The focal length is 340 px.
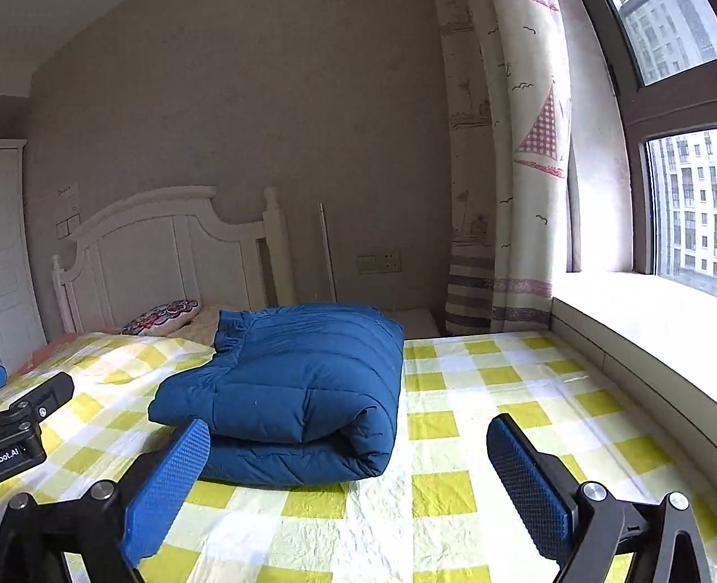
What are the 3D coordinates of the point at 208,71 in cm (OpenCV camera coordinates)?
(-67.4, -104.1, 124.9)

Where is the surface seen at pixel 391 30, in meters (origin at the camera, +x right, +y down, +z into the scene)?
(0.143, -1.077, 1.111)

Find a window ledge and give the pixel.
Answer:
[678, 333]

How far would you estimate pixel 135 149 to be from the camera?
4.552ft

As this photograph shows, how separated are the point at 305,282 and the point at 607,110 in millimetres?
1267

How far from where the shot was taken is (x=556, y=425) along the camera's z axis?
339 mm

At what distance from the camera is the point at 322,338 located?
37.5cm

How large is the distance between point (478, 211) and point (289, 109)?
870 mm

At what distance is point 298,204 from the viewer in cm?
134.7

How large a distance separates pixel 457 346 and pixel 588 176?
1.972 feet

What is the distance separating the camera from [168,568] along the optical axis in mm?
191

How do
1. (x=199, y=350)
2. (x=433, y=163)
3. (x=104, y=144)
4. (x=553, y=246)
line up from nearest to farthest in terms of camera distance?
(x=553, y=246) < (x=199, y=350) < (x=433, y=163) < (x=104, y=144)

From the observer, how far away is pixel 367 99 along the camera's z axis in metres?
1.22

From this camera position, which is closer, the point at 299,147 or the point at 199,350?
the point at 199,350

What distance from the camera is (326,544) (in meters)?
0.23

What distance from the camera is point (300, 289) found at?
1.42 m

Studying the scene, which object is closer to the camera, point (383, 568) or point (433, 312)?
point (383, 568)

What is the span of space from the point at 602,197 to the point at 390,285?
86.3 cm
